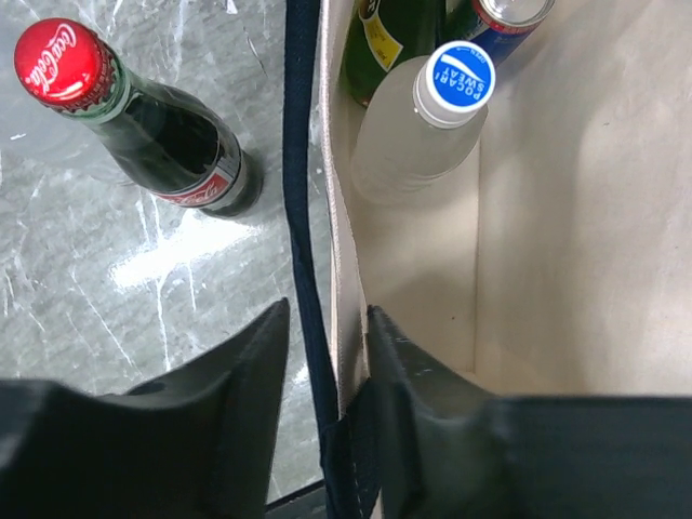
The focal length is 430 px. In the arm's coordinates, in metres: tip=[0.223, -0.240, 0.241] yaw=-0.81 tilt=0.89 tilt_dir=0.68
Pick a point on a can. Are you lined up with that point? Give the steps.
Can: at (495, 24)
Spot straight below the gripper: (314, 283)
Gap right in the image ≈ 0.104 m
Gap up in the image ≈ 0.161 m
Image right, in the arm's axes = (cos(yaw), sin(yaw)) = (cos(-0.81), sin(-0.81)) = (0.689, -0.724)
Image up, in the arm's axes = (-sin(yaw), cos(yaw)) = (0.724, 0.689)
Move = gap right × image right + gap up × image up = 0.104 × (0.689, -0.724) + 0.161 × (0.724, 0.689) = (0.188, 0.036) m
Target = tip + move = (0.223, -0.240) + (0.188, 0.036) = (0.411, -0.204) m
Length of the move = √(0.188² + 0.036²) = 0.191 m
Lined up (within 0.02 m)? 0.191 ≥ 0.02, so no
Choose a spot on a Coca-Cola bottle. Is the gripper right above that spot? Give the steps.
Coca-Cola bottle: at (171, 145)
Spot straight below the gripper: (314, 283)
Gap right in the image ≈ -0.069 m
Gap up in the image ≈ 0.071 m
Image right, in the arm's axes = (cos(yaw), sin(yaw)) = (cos(-0.81), sin(-0.81)) = (0.689, -0.724)
Image up, in the arm's axes = (-sin(yaw), cos(yaw)) = (0.724, 0.689)
Move = gap right × image right + gap up × image up = -0.069 × (0.689, -0.724) + 0.071 × (0.724, 0.689) = (0.004, 0.099) m
Target = tip + move = (0.223, -0.240) + (0.004, 0.099) = (0.227, -0.141) m
Length of the move = √(0.004² + 0.099²) = 0.099 m
Lined up (within 0.02 m)? 0.099 ≥ 0.02, so no
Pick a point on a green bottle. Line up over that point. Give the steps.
Green bottle: at (390, 31)
Spot straight below the gripper: (314, 283)
Gap right in the image ≈ 0.042 m
Gap up in the image ≈ 0.159 m
Image right, in the arm's axes = (cos(yaw), sin(yaw)) = (cos(-0.81), sin(-0.81)) = (0.689, -0.724)
Image up, in the arm's axes = (-sin(yaw), cos(yaw)) = (0.724, 0.689)
Move = gap right × image right + gap up × image up = 0.042 × (0.689, -0.724) + 0.159 × (0.724, 0.689) = (0.144, 0.079) m
Target = tip + move = (0.223, -0.240) + (0.144, 0.079) = (0.367, -0.161) m
Length of the move = √(0.144² + 0.079²) = 0.164 m
Already lined up (within 0.02 m)? 0.164 ≥ 0.02, so no
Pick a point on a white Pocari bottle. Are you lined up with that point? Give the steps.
White Pocari bottle: at (426, 114)
Spot straight below the gripper: (314, 283)
Gap right in the image ≈ 0.042 m
Gap up in the image ≈ 0.080 m
Image right, in the arm's axes = (cos(yaw), sin(yaw)) = (cos(-0.81), sin(-0.81)) = (0.689, -0.724)
Image up, in the arm's axes = (-sin(yaw), cos(yaw)) = (0.724, 0.689)
Move = gap right × image right + gap up × image up = 0.042 × (0.689, -0.724) + 0.080 × (0.724, 0.689) = (0.087, 0.025) m
Target = tip + move = (0.223, -0.240) + (0.087, 0.025) = (0.310, -0.215) m
Length of the move = √(0.087² + 0.025²) = 0.091 m
Lined up (within 0.02 m)? 0.091 ≥ 0.02, so no
